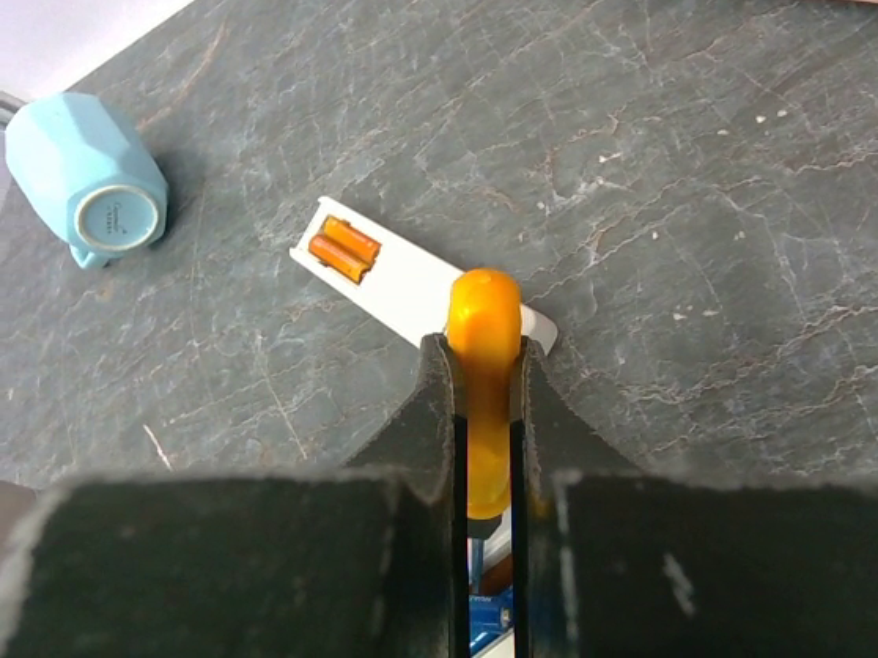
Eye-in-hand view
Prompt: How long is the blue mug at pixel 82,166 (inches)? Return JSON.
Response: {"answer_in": 4.7}

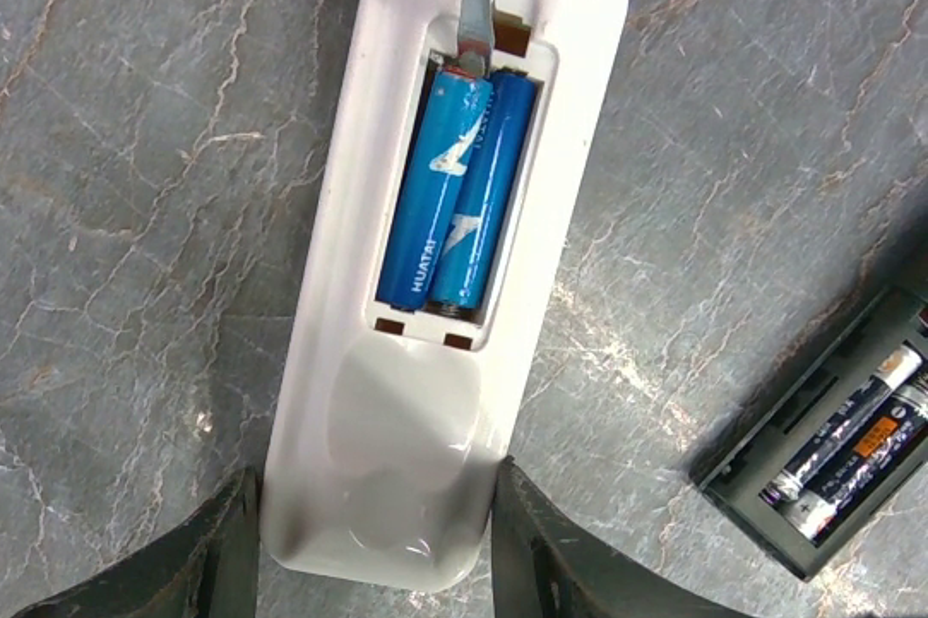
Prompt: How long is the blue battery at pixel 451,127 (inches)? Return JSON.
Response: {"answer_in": 1.7}

